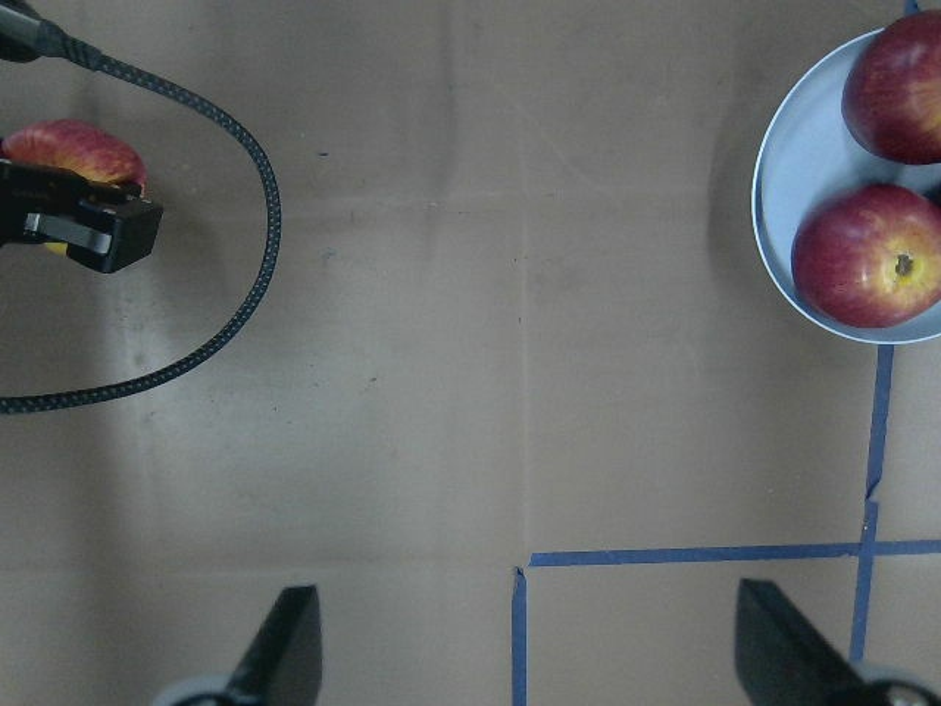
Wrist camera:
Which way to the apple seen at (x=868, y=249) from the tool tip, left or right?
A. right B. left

A

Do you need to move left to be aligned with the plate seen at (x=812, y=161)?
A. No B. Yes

A

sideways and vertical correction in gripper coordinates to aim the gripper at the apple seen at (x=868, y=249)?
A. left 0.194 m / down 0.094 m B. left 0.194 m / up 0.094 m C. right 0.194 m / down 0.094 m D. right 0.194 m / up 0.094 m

D

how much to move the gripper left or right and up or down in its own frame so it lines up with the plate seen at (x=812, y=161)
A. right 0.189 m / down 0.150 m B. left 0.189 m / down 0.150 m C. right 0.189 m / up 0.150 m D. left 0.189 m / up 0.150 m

C

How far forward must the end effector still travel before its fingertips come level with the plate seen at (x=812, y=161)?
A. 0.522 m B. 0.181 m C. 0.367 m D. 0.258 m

D

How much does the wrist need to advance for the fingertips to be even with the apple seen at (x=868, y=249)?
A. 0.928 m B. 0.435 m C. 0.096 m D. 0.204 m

D

